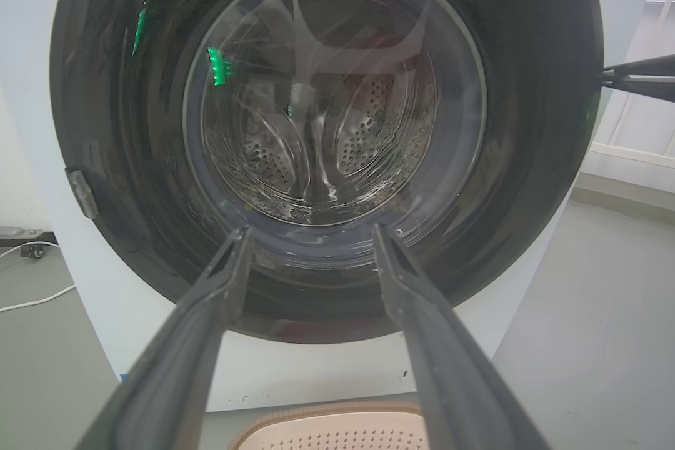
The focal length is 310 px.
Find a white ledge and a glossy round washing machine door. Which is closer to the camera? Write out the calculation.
White ledge: at (627, 155), depth ≈ 145.3 cm
Glossy round washing machine door: at (128, 187), depth ≈ 28.9 cm
Comparison: 28.9 < 145.3
Closer: glossy round washing machine door
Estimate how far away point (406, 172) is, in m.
0.396
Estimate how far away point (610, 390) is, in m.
0.594
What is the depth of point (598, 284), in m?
0.884
